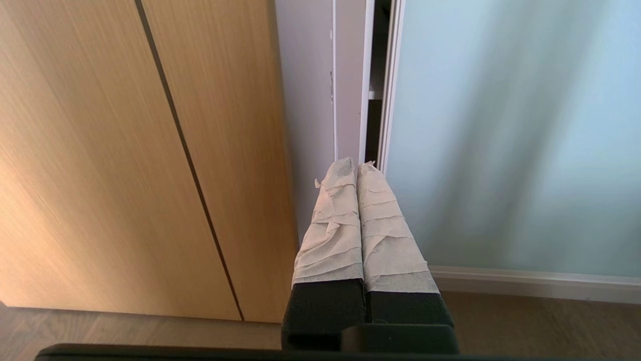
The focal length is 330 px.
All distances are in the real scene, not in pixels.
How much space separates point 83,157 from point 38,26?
0.584ft

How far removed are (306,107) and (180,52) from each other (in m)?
0.261

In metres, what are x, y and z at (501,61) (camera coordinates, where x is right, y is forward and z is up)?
(0.309, 0.564, 0.219)

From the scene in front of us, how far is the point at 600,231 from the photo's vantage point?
790mm

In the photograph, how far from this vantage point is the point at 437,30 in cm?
54.3

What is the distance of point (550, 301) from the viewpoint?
0.917 metres

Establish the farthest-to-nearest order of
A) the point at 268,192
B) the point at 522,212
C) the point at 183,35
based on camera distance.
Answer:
the point at 522,212, the point at 268,192, the point at 183,35

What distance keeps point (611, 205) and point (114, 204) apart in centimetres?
101.4

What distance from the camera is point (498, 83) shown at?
1.932ft

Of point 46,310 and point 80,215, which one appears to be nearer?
point 80,215

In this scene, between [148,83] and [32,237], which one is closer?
[148,83]

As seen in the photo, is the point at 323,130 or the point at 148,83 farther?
the point at 323,130

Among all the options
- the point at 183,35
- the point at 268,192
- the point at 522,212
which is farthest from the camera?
the point at 522,212

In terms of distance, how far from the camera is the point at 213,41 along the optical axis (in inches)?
14.47

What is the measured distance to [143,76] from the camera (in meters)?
0.395

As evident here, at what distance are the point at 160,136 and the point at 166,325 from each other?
0.562 m

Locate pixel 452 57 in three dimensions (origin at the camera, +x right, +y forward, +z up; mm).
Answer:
(227, 568, 226)

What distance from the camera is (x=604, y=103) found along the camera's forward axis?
593 mm

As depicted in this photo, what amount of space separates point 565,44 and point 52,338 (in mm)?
1203

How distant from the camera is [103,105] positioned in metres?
0.422

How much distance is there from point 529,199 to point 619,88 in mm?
273

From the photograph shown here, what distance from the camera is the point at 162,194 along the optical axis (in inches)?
20.09

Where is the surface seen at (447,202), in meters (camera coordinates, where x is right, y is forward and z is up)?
(0.296, 0.777, -0.036)
